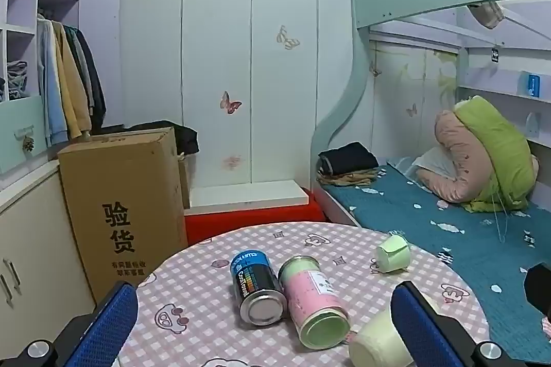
<question>Could you tell me whether the can at 263,302 would fit into a gap 2.6 cm wide?
A) Yes B) No</question>
<answer>B)</answer>
<question>Which is nearest the camera out of the tall cardboard box at 120,182 and the can at 263,302?
A) the can B) the tall cardboard box</question>
<answer>A)</answer>
